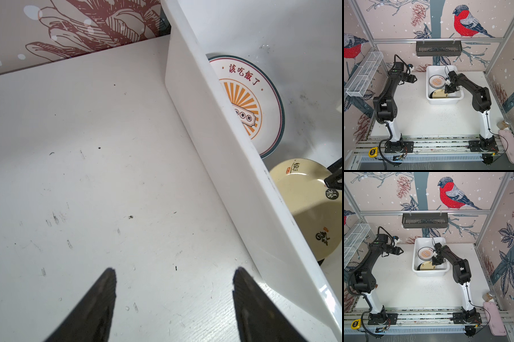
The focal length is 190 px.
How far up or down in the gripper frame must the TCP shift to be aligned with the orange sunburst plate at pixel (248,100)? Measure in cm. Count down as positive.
-3.2
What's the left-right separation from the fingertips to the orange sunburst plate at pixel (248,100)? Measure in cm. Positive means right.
+13.7
